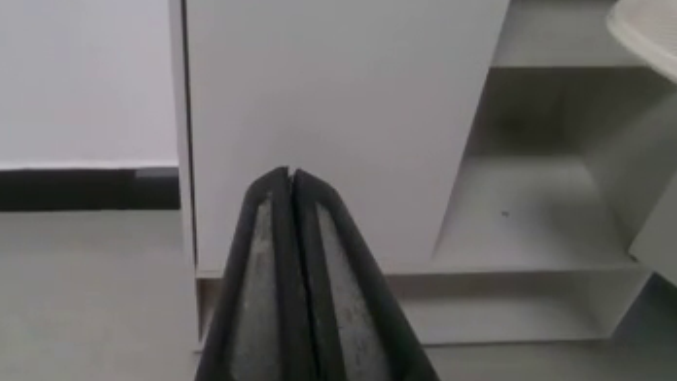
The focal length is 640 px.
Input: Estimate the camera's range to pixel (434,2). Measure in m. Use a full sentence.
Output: Pixel (434,2) sits 0.53 m from the camera.
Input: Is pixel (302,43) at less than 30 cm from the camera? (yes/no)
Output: No.
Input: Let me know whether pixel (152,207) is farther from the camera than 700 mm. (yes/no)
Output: Yes.
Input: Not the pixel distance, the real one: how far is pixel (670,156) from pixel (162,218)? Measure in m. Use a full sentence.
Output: The distance separating pixel (670,156) and pixel (162,218) is roughly 0.66 m.
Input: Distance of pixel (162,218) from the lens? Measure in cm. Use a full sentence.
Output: The range from the camera to pixel (162,218) is 94 cm.
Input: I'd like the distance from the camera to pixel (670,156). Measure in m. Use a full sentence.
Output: Relative to the camera, pixel (670,156) sits at a depth of 0.75 m.
